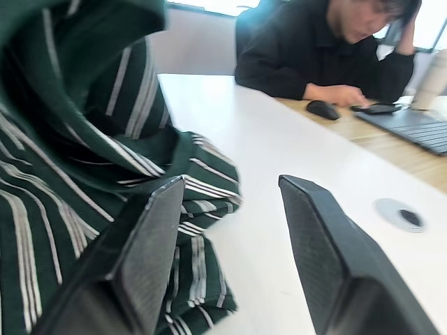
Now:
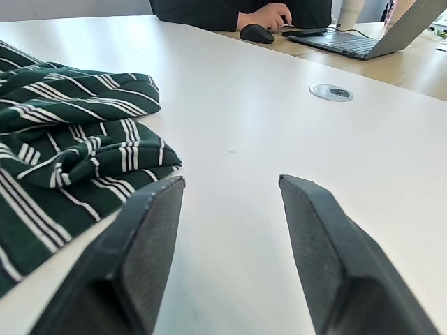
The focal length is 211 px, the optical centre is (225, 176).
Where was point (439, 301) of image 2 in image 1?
out of view
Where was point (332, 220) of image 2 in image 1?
on the gripper
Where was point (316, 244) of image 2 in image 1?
on the gripper
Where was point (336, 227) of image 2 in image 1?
on the gripper
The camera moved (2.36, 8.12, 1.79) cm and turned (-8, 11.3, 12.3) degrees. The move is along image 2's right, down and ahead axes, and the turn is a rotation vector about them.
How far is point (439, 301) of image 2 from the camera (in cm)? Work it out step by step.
In image 1: out of view, so can't triangulate
Depth: about 10.6 cm
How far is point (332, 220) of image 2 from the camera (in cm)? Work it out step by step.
In image 1: it moves with the camera, so can't triangulate
Depth: about 6.3 cm
